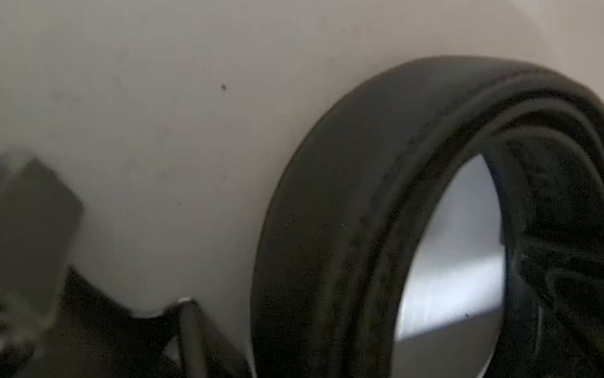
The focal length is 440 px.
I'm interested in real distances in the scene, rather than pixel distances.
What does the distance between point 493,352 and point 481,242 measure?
4.5 centimetres

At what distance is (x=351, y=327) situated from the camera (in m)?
0.078

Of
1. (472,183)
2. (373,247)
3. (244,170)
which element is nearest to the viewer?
(373,247)

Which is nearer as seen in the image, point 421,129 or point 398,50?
point 421,129

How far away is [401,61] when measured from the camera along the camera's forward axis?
10.4cm

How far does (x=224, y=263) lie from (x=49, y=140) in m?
0.040

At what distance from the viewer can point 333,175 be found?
8.6 centimetres

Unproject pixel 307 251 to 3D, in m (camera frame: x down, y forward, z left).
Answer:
(0.011, 0.085, -0.002)

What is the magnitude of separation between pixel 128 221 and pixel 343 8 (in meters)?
0.060

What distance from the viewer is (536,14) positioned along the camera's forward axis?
4.68 inches

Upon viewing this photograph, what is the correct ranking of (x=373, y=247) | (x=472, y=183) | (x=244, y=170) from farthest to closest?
1. (x=472, y=183)
2. (x=244, y=170)
3. (x=373, y=247)

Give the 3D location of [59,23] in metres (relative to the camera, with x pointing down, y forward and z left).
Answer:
(-0.025, 0.075, 0.039)

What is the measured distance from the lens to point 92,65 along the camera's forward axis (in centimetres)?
7.9

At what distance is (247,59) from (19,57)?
3.7 centimetres

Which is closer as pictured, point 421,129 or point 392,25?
point 421,129

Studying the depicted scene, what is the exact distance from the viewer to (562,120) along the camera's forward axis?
9.3 centimetres

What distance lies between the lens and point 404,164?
0.249 feet

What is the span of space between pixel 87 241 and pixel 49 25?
36 millimetres

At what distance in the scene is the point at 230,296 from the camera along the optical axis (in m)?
0.104

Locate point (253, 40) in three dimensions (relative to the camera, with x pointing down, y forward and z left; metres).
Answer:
(-0.028, 0.088, 0.009)

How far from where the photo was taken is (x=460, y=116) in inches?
3.08
